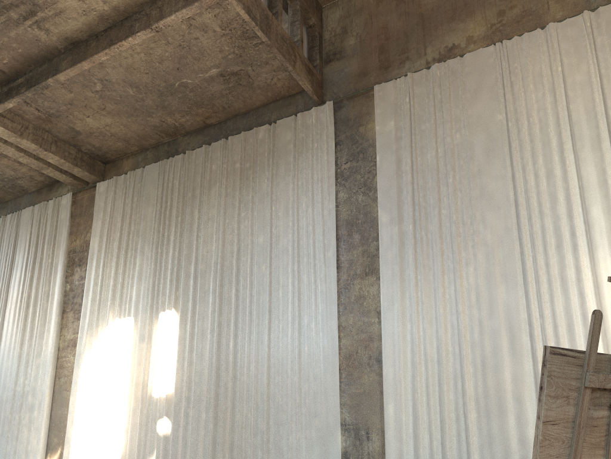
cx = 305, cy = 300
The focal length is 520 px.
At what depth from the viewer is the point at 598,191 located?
8.51 metres

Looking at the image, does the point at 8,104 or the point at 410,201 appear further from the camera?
the point at 8,104

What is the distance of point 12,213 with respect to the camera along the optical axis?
17.3 metres

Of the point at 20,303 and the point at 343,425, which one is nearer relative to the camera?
the point at 343,425

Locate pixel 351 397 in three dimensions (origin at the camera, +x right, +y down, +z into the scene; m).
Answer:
(0.87, 1.84, 9.94)

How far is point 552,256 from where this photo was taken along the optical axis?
28.2 ft

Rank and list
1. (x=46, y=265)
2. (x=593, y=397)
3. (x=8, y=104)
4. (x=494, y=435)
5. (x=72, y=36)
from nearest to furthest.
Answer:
(x=593, y=397), (x=494, y=435), (x=72, y=36), (x=8, y=104), (x=46, y=265)

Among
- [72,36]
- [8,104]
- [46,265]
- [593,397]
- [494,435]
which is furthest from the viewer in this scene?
[46,265]

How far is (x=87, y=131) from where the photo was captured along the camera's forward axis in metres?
14.0

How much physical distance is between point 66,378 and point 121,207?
486 cm

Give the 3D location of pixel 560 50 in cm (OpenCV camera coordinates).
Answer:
(456, -446, 937)

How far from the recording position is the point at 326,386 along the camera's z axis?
10.1 metres

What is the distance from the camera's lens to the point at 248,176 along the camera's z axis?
12.4 metres

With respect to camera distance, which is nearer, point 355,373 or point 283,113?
point 355,373

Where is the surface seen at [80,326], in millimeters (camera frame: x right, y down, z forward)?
(-6040, 684, 14097)

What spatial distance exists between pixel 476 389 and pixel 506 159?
4129mm

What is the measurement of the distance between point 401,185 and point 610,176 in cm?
358

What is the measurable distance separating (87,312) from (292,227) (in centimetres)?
654

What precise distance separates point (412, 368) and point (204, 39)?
25.8ft

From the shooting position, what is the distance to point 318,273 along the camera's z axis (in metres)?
10.8

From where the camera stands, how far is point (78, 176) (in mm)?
15192

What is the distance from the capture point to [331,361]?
33.4ft

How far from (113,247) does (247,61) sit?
615 cm
